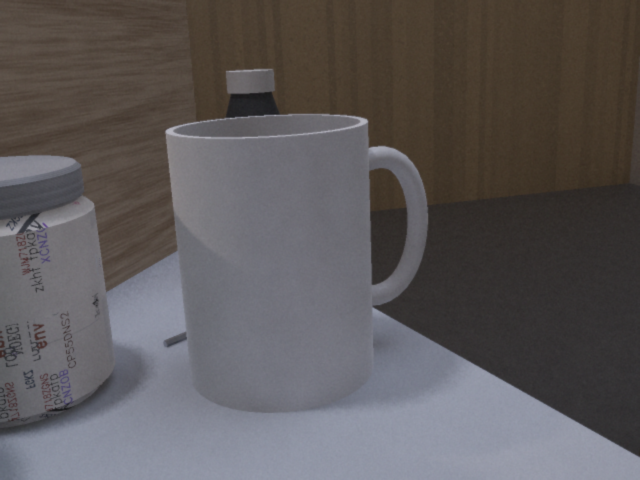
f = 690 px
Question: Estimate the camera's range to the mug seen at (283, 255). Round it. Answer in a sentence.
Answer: The photo places the mug seen at (283, 255) at a depth of 27 cm.

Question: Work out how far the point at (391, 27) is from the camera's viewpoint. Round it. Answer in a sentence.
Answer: From the lens, the point at (391, 27) is about 406 cm away.

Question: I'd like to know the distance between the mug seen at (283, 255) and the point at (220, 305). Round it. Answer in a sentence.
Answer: The point at (220, 305) lies at a distance from the mug seen at (283, 255) of about 3 cm.

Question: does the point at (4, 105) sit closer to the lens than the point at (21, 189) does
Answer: No.

